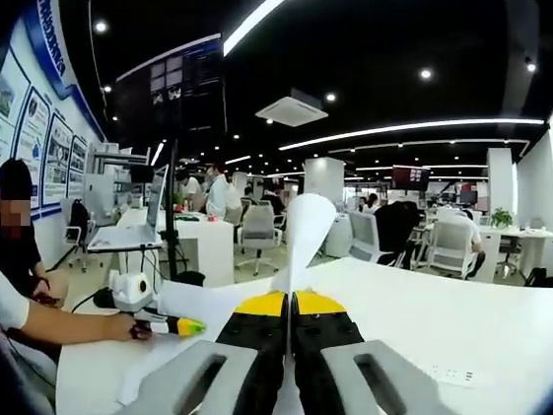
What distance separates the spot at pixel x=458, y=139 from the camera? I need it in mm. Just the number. 3402
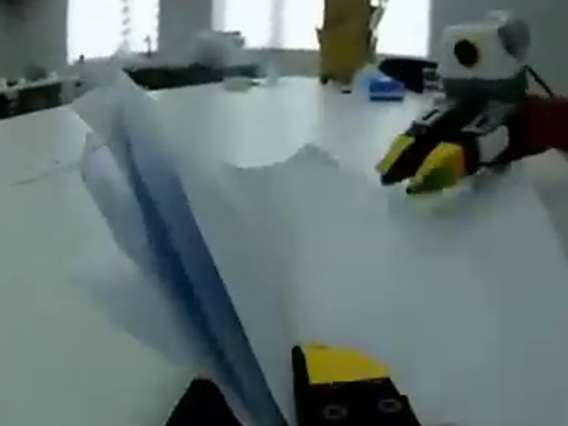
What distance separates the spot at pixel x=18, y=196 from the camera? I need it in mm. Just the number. 274
